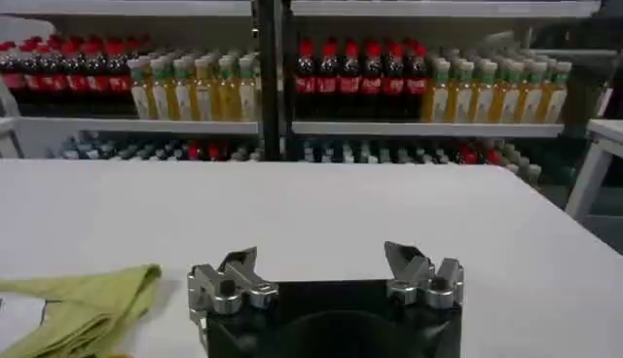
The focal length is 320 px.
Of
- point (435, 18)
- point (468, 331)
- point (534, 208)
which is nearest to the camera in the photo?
point (468, 331)

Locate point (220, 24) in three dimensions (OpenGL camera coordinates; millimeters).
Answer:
(-370, 625, -1249)

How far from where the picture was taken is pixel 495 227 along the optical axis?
16.66 inches

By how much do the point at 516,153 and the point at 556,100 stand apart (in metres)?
0.243

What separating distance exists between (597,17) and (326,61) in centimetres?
80.0

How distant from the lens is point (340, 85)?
1.052 metres

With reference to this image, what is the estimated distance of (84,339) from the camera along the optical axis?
0.852 feet

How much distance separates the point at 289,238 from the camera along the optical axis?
0.398 m

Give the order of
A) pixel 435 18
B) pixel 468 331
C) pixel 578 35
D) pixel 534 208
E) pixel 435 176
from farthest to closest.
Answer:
pixel 435 18 → pixel 578 35 → pixel 435 176 → pixel 534 208 → pixel 468 331

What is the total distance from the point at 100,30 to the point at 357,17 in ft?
3.352

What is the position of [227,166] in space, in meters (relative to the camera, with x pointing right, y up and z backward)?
(-0.160, 0.034, -0.588)

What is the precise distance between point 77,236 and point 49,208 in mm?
106

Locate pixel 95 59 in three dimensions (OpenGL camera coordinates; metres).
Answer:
(-0.722, 0.413, -1.050)

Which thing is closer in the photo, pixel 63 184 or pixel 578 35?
pixel 63 184

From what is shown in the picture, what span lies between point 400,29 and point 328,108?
470 millimetres

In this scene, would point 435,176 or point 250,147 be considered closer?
point 435,176

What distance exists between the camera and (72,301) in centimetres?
30.0

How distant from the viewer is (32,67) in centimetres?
104.6

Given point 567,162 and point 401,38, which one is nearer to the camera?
point 567,162

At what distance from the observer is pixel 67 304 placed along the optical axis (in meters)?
0.298

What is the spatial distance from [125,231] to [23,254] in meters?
0.102

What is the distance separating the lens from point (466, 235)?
0.407 m

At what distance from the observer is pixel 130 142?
4.340 ft
